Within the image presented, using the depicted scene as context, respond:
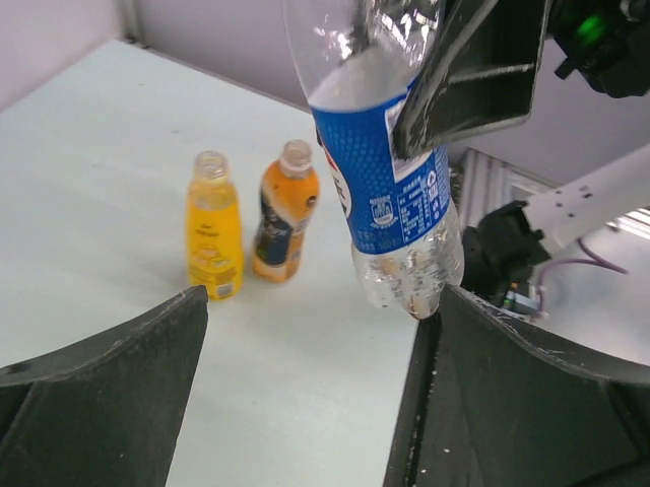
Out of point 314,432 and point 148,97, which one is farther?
point 148,97

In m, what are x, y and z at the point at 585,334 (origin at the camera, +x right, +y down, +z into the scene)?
(0.389, 0.133, 0.595)

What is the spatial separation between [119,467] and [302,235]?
1.258ft

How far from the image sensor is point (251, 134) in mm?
692

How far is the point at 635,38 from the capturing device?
240 millimetres

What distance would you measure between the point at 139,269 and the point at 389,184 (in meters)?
0.441

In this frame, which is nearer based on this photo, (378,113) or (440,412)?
(378,113)

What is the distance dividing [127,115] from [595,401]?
2.448 ft

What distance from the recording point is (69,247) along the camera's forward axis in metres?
0.509

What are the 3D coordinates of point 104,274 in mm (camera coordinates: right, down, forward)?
(-284, 35, 498)

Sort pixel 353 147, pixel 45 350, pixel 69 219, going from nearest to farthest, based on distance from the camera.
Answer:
pixel 353 147 < pixel 45 350 < pixel 69 219

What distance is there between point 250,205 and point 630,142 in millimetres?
667

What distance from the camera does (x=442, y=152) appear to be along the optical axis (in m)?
0.182

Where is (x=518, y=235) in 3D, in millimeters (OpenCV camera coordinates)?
(233, -13, 485)

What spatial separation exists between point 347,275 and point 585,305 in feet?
1.278

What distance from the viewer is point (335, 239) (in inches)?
23.72

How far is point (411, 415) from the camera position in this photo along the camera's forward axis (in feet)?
1.560

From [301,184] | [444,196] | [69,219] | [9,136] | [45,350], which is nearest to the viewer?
[444,196]

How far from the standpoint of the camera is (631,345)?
601 millimetres

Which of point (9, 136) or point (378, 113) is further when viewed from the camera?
point (9, 136)

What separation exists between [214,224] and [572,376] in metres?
0.355

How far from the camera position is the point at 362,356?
508mm

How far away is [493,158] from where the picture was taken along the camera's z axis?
0.794 m
